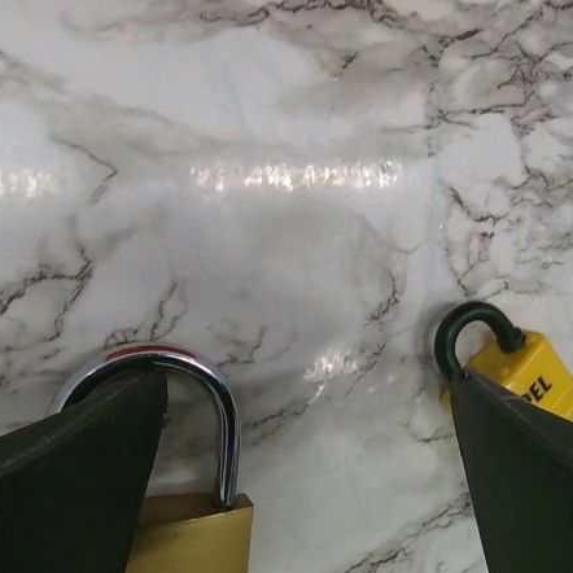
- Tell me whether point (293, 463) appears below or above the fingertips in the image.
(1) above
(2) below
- 2
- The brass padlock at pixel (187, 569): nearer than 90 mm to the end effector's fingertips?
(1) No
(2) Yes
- 2
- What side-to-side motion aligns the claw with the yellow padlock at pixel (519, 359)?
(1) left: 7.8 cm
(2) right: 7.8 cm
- 2
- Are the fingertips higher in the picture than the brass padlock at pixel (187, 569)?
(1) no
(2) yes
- 2
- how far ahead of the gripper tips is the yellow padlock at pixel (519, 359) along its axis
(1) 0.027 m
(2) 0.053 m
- 1
